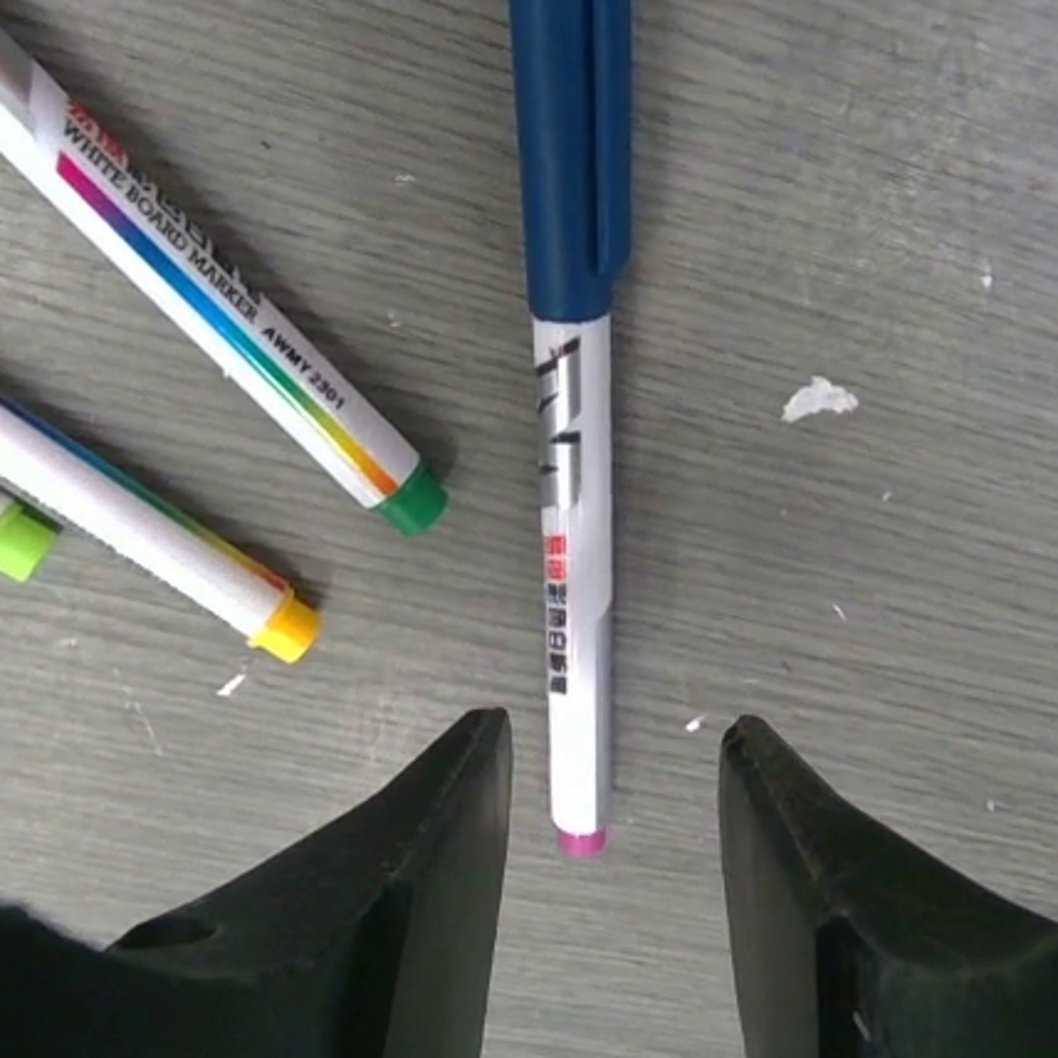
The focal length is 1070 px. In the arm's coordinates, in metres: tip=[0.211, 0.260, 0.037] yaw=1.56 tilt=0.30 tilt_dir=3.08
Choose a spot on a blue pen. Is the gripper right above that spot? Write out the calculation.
Blue pen: at (559, 85)
Where the gripper would land: (608, 658)
Offset right in the picture ≈ -0.004 m
Offset up in the picture ≈ 0.081 m
Picture right, in the arm's axes = (cos(yaw), sin(yaw)) = (cos(1.56), sin(1.56)) = (0.011, 1.000)
Picture up, in the arm's axes = (-sin(yaw), cos(yaw)) = (-1.000, 0.011)
Move = offset right * picture right + offset up * picture up = -0.004 * (0.011, 1.000) + 0.081 * (-1.000, 0.011) = (-0.081, -0.003) m
Goal = tip + move = (0.211, 0.260) + (-0.081, -0.003) = (0.130, 0.257) m
Distance to move = sqrt((-0.081)^2 + (-0.003)^2) = 0.081 m
Lined up (within 0.02 m)? 0.081 >= 0.02, so no
